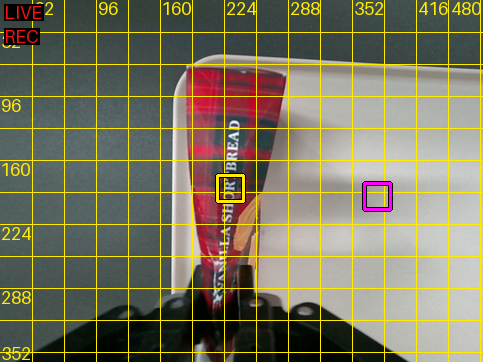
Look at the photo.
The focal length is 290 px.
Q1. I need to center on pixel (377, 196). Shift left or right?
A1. right

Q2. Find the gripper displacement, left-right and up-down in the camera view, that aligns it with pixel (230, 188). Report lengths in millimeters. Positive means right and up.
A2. (7, 58)

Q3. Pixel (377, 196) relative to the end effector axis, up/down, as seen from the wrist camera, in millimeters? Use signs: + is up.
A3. 32

